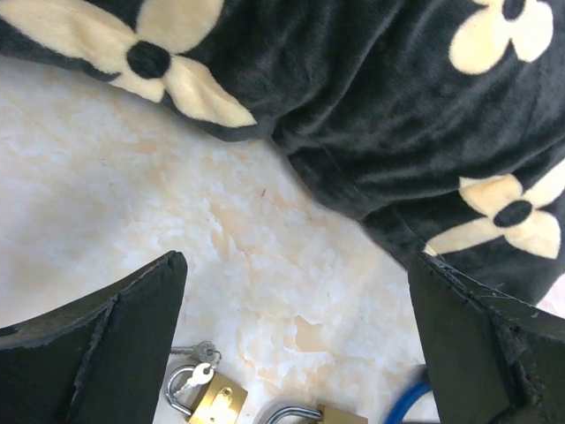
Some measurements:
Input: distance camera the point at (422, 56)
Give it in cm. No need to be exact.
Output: Around 25 centimeters.
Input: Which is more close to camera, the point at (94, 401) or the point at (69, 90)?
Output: Should be the point at (94, 401).
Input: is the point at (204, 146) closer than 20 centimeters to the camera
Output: No.
